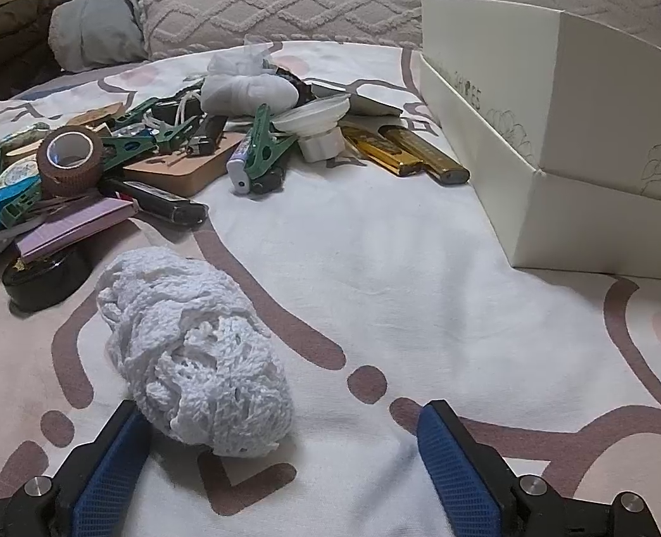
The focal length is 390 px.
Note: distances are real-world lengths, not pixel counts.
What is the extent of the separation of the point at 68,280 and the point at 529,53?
0.754 ft

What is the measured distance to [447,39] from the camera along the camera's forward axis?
0.868 ft

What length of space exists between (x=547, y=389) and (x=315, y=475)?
8.0cm

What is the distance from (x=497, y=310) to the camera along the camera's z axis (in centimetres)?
14.5

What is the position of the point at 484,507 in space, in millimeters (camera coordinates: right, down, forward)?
(34, 48, 66)

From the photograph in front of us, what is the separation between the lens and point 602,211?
14.8 cm

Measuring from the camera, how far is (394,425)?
0.341 ft

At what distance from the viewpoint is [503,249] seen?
180 millimetres

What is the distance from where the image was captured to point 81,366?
11.7cm

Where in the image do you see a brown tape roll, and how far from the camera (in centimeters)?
(69, 162), 19.0 centimeters

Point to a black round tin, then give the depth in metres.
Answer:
(45, 278), 0.142 metres

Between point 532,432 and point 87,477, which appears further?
point 532,432

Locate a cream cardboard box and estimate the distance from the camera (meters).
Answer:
[599,145], 0.131 meters

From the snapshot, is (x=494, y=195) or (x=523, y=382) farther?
(x=494, y=195)

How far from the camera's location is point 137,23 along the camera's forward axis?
72.6cm

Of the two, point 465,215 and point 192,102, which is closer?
point 465,215

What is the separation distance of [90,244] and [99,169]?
0.053 metres

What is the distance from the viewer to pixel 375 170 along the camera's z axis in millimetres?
235

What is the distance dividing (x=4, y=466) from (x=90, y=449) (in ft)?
0.159

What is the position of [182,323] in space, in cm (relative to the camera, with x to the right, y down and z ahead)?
(-3.6, 1.3, 9.0)
